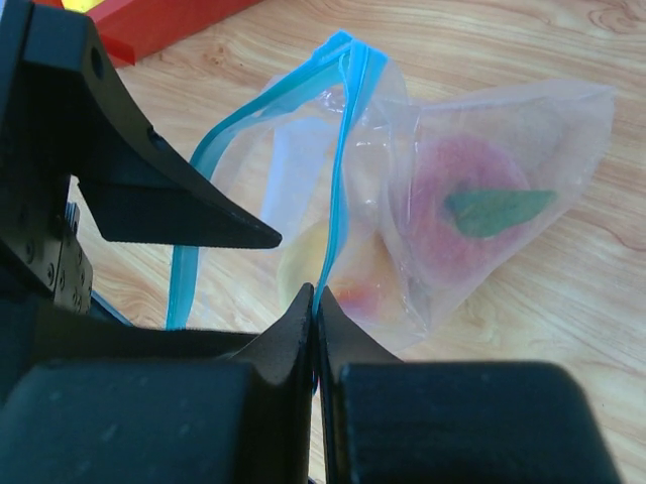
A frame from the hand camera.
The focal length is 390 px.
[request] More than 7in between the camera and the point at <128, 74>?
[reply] yes
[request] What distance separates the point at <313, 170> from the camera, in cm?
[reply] 26.4cm
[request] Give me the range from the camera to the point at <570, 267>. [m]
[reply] 0.220m
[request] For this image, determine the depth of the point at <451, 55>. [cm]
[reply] 25.1cm
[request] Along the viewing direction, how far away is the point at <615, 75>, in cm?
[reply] 21.0cm
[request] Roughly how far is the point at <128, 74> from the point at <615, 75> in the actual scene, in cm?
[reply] 41.6cm
